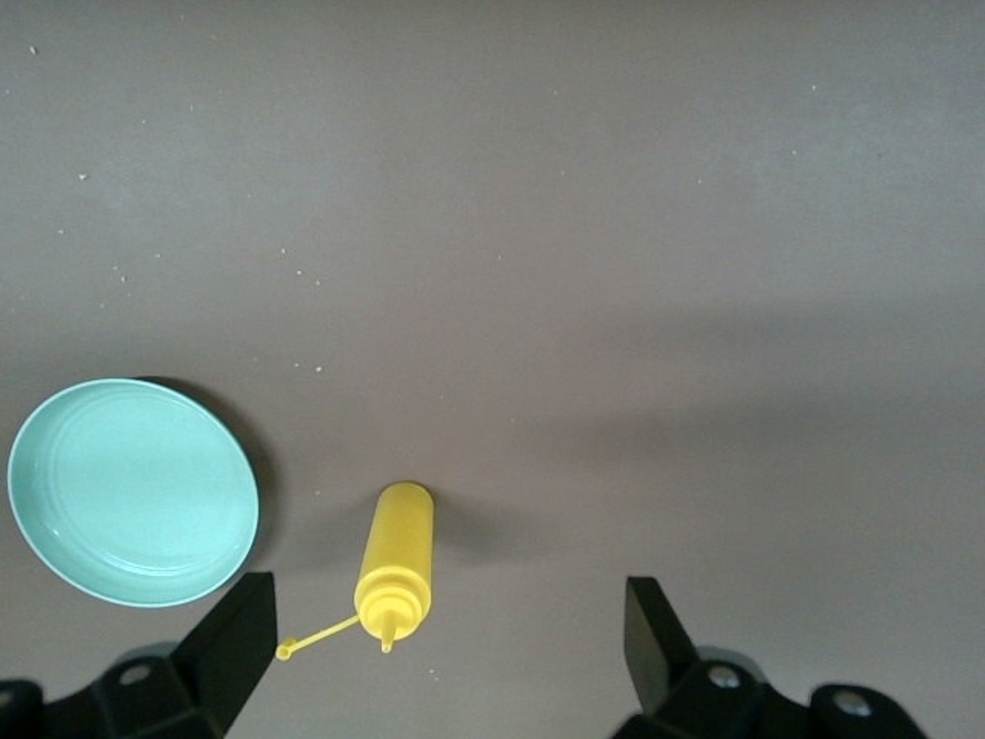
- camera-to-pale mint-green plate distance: 49.6 cm.
